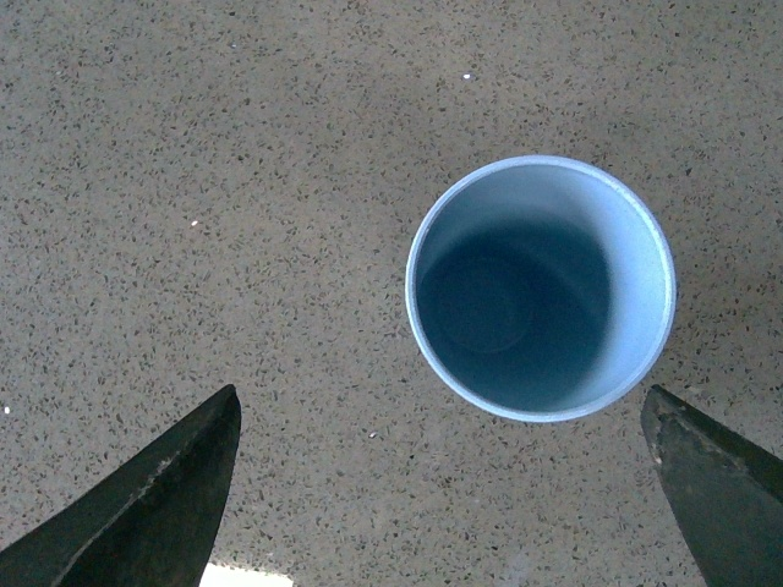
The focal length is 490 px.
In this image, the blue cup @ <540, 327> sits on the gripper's right.
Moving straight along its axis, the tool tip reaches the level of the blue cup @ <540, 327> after 12 cm.
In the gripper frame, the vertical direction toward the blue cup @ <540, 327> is down.
